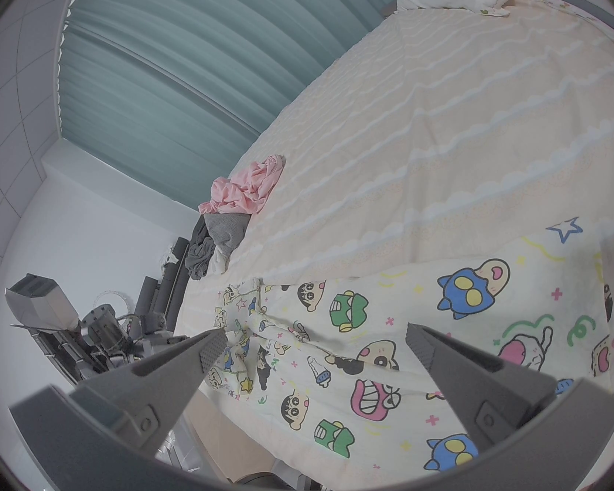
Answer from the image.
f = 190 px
Judging from the image, how far is the spot at (x=286, y=384) from the spot at (x=443, y=85) (centimeters)? Roughly is fine. Use a full sentence.

As the crow flies, the spot at (x=286, y=384) to the spot at (x=443, y=85) is 49 cm.

I need to know if the spot at (x=221, y=188) is closer than 30 cm to the camera.

no

Checking: how far is the spot at (x=286, y=384) from my camera right now (centimeters)? Roughly is fine. Use a full sentence.

In this image, the depth of the spot at (x=286, y=384) is roughly 22 cm.

Which lies at the greater depth: the spot at (x=342, y=74) or the spot at (x=301, y=262)? Use a full sentence.

Between the spot at (x=301, y=262) and the spot at (x=342, y=74), the one that lies farther from the camera is the spot at (x=342, y=74).

Using depth, how far is the spot at (x=301, y=262) from the spot at (x=221, y=188) (centimeters)? Roughly is fine. Use a full sentence.

The actual distance between the spot at (x=301, y=262) and the spot at (x=221, y=188) is close to 43 cm.

distance the spot at (x=212, y=217) and the spot at (x=342, y=74)
[centimeters] Roughly is fine. Use a full sentence.

The actual distance between the spot at (x=212, y=217) and the spot at (x=342, y=74) is close to 70 cm.

